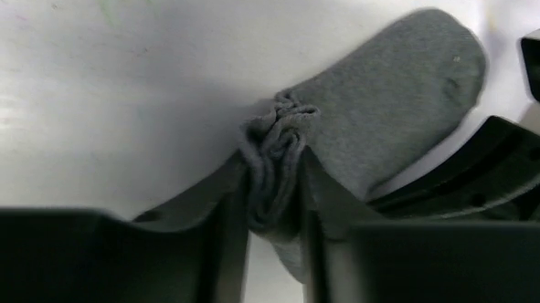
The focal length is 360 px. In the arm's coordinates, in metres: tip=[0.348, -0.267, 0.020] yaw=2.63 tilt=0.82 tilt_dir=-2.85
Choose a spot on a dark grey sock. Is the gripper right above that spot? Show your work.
Dark grey sock: pixel (370, 115)
Where the gripper would land: (276, 151)
Gap right in the image ~ 0.057 m
Gap up in the image ~ 0.005 m
Image right, in the arm's axes = (cos(yaw), sin(yaw)) = (cos(2.63), sin(2.63)) = (-0.872, 0.490)
Image up, in the arm's axes = (-sin(yaw), cos(yaw)) = (-0.490, -0.872)
Move = gap right * image right + gap up * image up = 0.057 * (-0.872, 0.490) + 0.005 * (-0.490, -0.872) = (-0.052, 0.024) m
Goal = tip + move = (0.348, -0.267) + (-0.052, 0.024) = (0.296, -0.243) m
Length of the move = sqrt((-0.052)**2 + 0.024**2) = 0.057 m
Lined up (within 0.02 m)? 0.057 >= 0.02, so no
